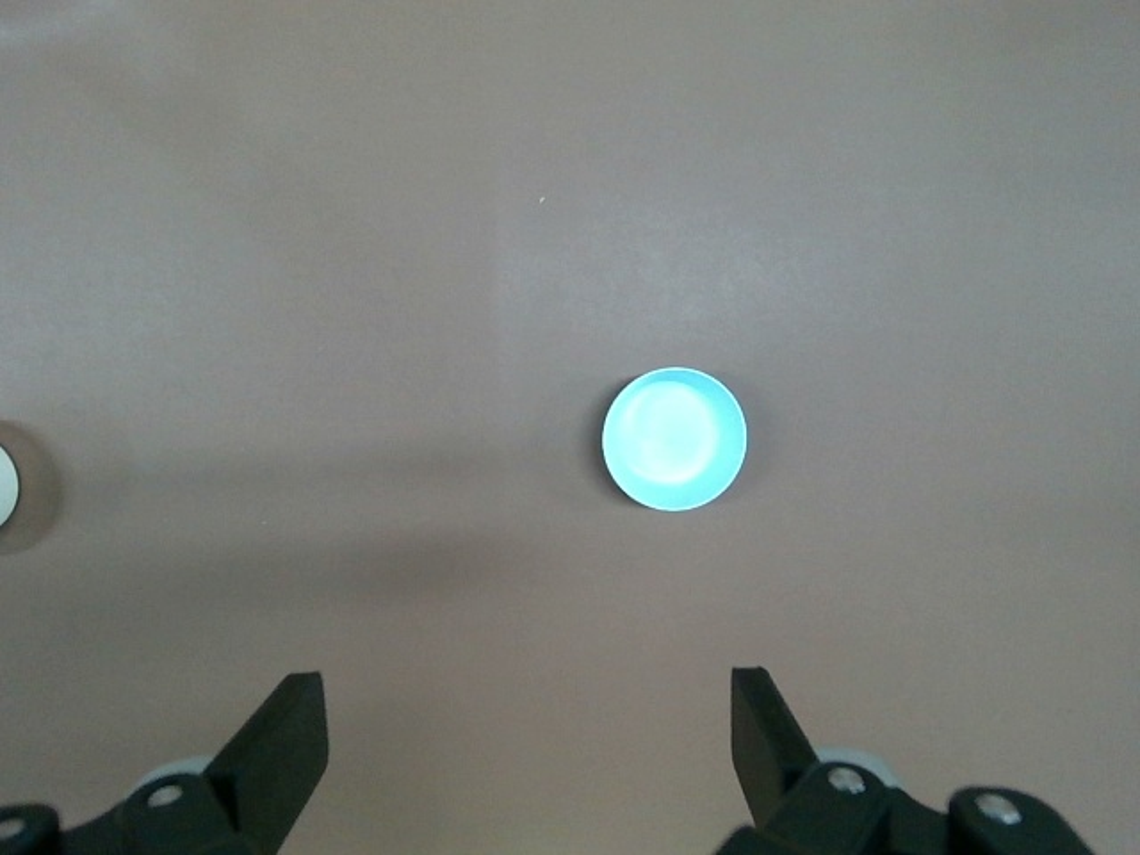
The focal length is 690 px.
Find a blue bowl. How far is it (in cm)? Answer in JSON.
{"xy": [674, 431], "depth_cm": 60.7}
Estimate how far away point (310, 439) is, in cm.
61.2
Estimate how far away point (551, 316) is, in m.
0.605
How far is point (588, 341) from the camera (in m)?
0.608
